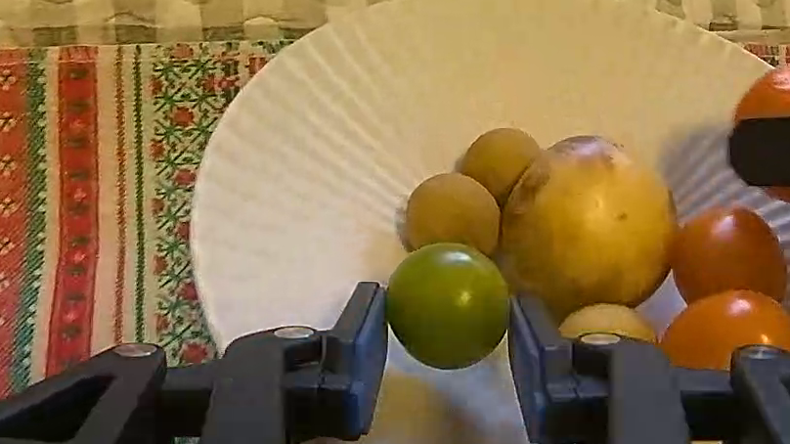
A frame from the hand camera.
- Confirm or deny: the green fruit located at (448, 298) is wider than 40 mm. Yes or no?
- No.
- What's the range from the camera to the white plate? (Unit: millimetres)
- 231 mm.
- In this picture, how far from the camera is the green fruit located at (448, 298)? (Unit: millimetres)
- 143 mm.
